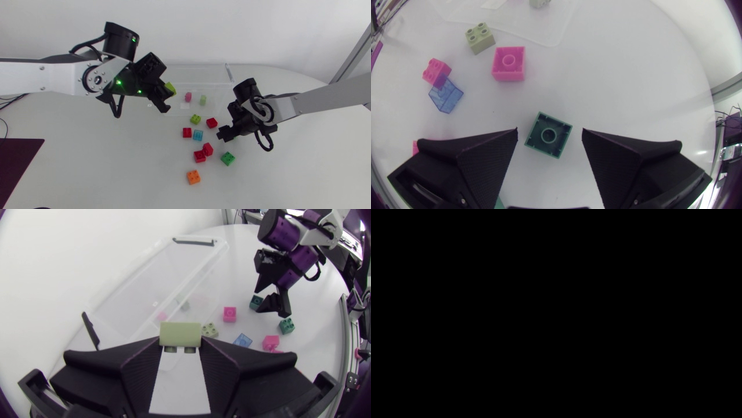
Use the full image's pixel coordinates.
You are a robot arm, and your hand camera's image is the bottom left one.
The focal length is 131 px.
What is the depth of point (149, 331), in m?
0.141
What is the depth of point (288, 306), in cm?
19.0
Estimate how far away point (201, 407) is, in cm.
19.6
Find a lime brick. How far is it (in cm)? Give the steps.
Location: (180, 333)
Edge pixels: (180, 346), (180, 322)
Size in the image = 346 - 322 = 24 px
Physical size ~ 1.9 cm
Depth = focal length * physical size / size in the image = 131 * 1.9 / 24 = 10.4 cm
